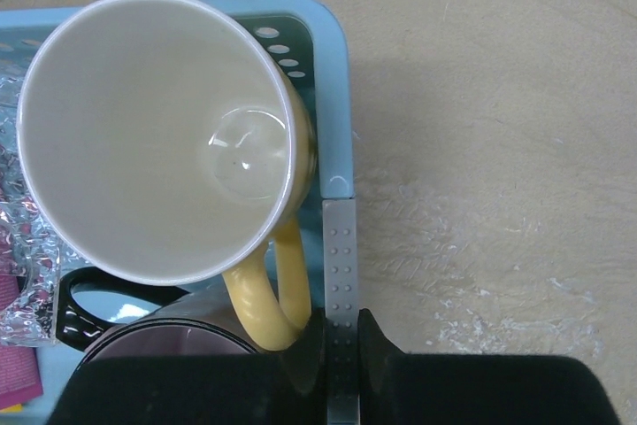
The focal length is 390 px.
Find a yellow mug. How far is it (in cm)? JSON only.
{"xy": [168, 145], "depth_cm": 14.4}
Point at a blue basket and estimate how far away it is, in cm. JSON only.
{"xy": [9, 33], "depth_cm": 13.8}
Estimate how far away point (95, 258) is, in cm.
10.9
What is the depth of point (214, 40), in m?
0.114
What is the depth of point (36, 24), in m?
0.132
